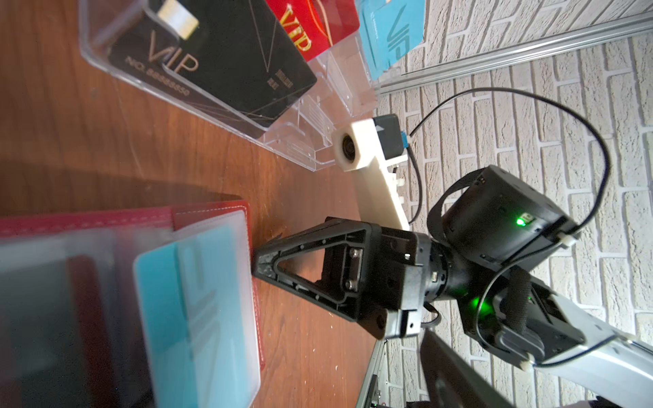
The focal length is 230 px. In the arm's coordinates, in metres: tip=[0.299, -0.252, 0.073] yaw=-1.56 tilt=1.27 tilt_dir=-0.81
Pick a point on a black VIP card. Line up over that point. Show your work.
Black VIP card: at (241, 58)
Going straight down, the gripper lands at: (226, 334)
Offset right in the picture ≈ -0.032 m, after correcting for the viewing angle (in raw pixels, the point is right of the landing spot)
Offset up in the picture ≈ 0.114 m
Picture right, in the arm's axes = (cos(yaw), sin(yaw)) = (cos(-1.56), sin(-1.56)) = (0.011, -1.000)
Picture up, in the arm's axes = (-sin(yaw), cos(yaw)) = (1.000, 0.011)
Move = offset right · picture right + offset up · picture up = -0.032 · (0.011, -1.000) + 0.114 · (1.000, 0.011) = (0.114, 0.033) m
Target = tip + move = (0.299, -0.252) + (0.114, 0.033) = (0.413, -0.219) m
Distance to move = √(0.114² + 0.033²) = 0.119 m
Lined up before moving (within 0.02 m)? 0.119 ≥ 0.02, so no
